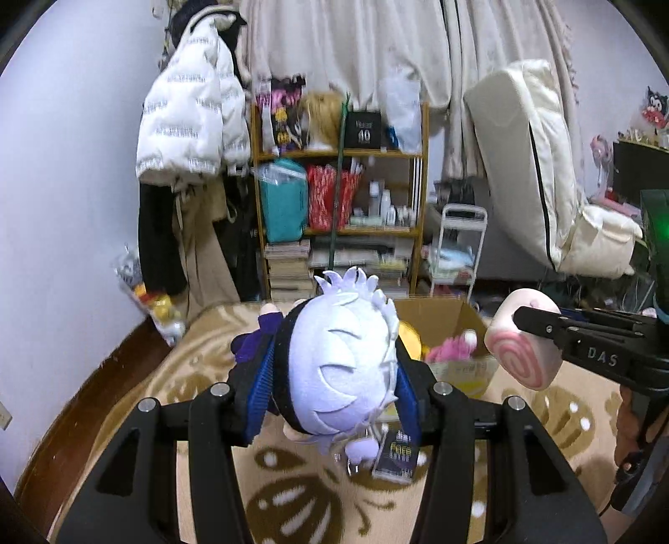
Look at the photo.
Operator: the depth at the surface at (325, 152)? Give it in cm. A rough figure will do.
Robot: 92 cm
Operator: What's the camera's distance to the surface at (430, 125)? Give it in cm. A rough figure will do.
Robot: 106 cm
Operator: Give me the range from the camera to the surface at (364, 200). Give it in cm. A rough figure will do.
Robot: 114 cm
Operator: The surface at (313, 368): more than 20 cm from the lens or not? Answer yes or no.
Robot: no
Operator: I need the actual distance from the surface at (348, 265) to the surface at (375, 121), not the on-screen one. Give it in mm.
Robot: 620 mm
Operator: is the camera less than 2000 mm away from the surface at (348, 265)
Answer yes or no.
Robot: yes
